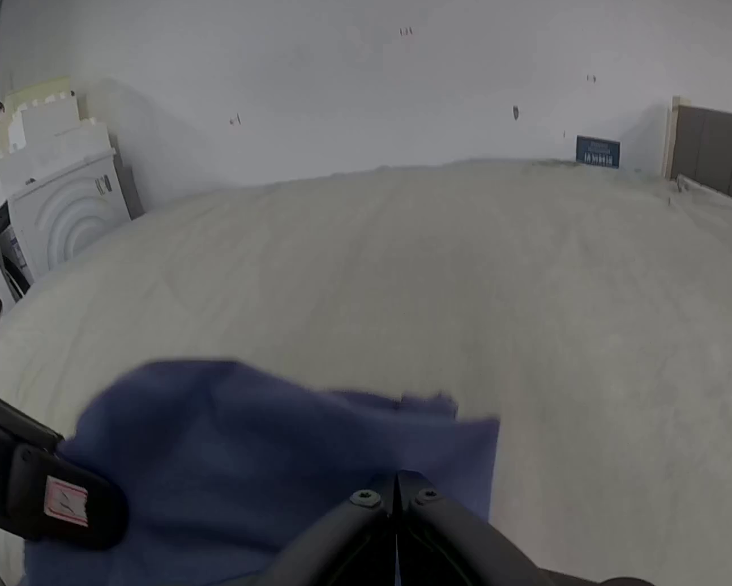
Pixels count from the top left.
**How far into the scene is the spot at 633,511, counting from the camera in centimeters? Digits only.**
9.7

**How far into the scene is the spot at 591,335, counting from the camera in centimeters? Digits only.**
21.0

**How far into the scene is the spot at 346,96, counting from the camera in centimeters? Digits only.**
97.2

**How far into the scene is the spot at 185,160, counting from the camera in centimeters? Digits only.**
117.5

